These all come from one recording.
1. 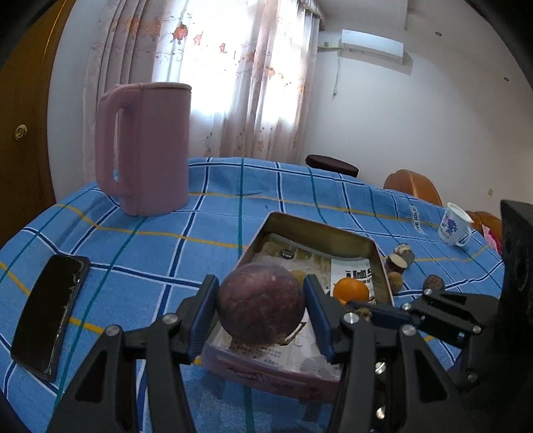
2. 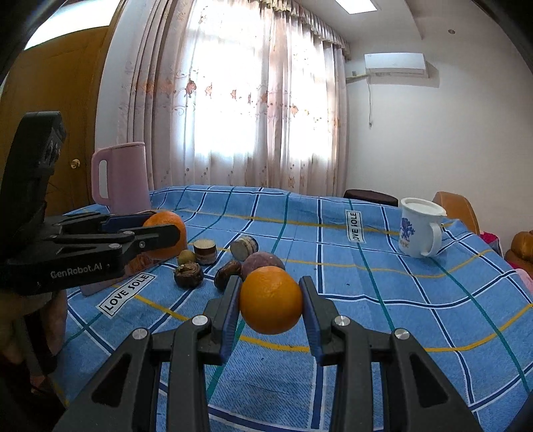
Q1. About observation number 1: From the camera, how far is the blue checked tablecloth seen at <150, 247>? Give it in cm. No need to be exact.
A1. 23

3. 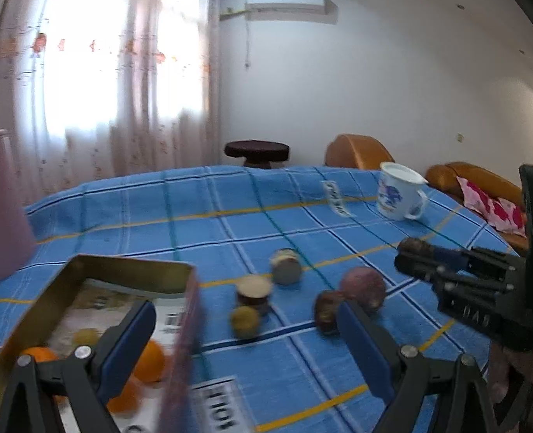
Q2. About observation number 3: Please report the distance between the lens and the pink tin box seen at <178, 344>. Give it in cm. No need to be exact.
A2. 13

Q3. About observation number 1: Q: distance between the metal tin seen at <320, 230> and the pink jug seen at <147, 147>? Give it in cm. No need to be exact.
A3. 27

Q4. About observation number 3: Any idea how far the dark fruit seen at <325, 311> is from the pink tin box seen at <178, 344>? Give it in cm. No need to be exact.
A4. 13

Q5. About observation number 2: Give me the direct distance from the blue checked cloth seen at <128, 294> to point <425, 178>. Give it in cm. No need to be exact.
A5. 260

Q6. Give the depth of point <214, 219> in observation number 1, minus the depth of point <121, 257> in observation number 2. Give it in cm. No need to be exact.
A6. 22

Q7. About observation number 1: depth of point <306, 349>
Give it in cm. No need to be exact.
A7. 15

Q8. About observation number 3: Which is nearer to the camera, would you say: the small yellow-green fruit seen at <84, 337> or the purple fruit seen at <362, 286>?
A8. small yellow-green fruit

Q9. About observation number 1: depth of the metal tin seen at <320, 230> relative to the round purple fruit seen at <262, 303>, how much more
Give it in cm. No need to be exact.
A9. 17

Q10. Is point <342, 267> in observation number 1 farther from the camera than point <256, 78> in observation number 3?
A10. no

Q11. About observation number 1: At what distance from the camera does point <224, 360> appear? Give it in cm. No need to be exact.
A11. 10

